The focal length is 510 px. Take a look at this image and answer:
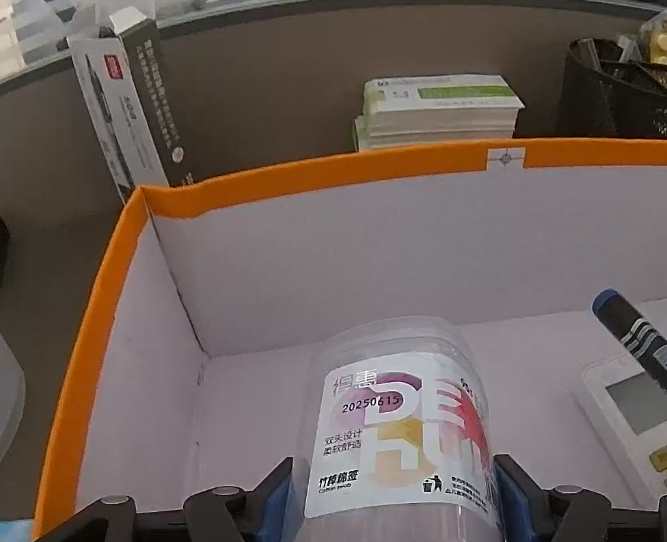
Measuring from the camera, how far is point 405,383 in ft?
0.41

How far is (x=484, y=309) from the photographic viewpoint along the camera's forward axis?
0.783 feet

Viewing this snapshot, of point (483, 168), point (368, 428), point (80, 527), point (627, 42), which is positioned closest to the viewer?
point (80, 527)

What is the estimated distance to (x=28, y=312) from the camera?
0.31 metres

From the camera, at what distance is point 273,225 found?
19.9 cm

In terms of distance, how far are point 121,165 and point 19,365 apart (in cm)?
14.5

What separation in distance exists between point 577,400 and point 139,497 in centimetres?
18.6

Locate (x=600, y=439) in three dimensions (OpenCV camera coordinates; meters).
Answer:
(0.114, 0.071, 0.188)

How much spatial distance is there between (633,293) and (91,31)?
0.34 metres

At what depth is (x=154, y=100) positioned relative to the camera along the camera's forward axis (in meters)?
0.27

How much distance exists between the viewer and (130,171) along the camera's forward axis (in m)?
0.32

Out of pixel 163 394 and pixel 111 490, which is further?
pixel 163 394

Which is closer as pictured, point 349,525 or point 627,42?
point 349,525

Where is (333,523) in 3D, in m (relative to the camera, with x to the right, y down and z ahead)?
(-0.001, 0.052, 0.097)

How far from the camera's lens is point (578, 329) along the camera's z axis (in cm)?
23.7

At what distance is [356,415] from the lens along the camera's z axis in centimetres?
12.1

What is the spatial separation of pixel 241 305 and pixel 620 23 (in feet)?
1.03

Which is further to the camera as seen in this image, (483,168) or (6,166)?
(6,166)

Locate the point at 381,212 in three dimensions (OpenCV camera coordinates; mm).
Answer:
(18, -23, 199)

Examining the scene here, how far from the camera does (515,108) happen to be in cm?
29.2

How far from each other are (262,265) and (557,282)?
138 millimetres

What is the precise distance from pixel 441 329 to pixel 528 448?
0.292 ft

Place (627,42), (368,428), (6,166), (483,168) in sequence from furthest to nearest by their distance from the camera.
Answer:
1. (6,166)
2. (627,42)
3. (483,168)
4. (368,428)
